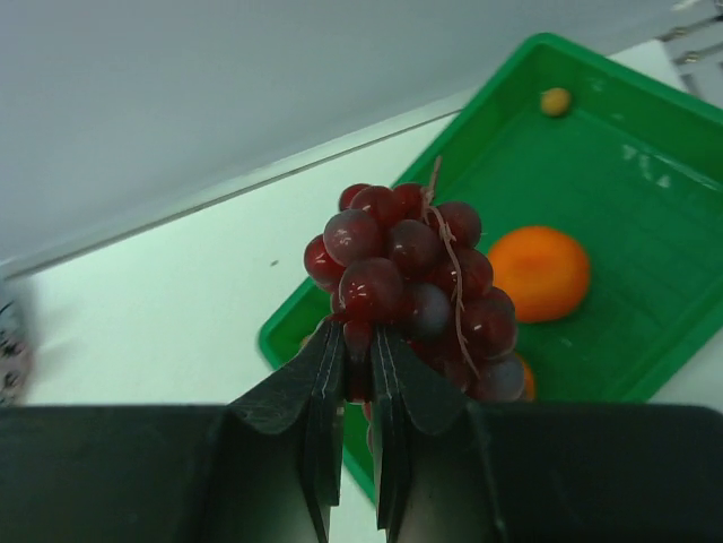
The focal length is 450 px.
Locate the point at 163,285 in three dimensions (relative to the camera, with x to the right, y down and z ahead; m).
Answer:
(-0.242, 0.019, 0.547)

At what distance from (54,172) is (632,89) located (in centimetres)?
59.2

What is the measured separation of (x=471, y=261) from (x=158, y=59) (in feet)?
1.21

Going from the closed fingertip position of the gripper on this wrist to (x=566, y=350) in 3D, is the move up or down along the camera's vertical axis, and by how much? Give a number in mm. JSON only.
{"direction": "down", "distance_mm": 45}

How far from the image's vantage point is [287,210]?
506mm

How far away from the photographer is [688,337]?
0.27 metres

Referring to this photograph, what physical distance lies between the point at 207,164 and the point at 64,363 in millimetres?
321

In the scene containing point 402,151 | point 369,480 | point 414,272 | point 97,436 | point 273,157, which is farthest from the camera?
point 273,157

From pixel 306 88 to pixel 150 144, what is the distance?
18.9cm

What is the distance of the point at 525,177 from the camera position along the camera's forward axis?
1.326ft

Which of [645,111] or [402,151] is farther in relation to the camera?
[402,151]

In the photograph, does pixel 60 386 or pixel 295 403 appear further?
pixel 60 386

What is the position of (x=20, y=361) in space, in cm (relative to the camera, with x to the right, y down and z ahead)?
(-45.4, 12.3, 59.0)

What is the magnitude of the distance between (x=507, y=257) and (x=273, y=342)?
0.21 meters

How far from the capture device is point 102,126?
454mm

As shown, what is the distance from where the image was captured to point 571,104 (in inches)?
15.81

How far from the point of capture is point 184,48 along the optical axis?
1.248 ft

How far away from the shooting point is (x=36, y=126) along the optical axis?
17.45 inches

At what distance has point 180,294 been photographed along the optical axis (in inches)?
20.92

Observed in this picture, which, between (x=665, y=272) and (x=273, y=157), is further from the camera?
(x=273, y=157)

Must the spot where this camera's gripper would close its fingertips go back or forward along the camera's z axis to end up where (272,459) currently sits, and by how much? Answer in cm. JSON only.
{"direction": "back", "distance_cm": 10.7}

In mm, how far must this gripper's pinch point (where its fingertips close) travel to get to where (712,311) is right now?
257

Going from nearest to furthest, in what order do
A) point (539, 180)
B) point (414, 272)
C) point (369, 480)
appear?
point (414, 272) → point (369, 480) → point (539, 180)

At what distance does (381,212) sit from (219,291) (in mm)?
399

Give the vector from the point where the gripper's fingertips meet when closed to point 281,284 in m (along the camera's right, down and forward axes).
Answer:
(-0.080, -0.003, 0.329)

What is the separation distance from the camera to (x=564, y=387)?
0.34 m

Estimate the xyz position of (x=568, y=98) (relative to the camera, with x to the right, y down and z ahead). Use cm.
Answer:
(18.7, -15.2, 39.2)
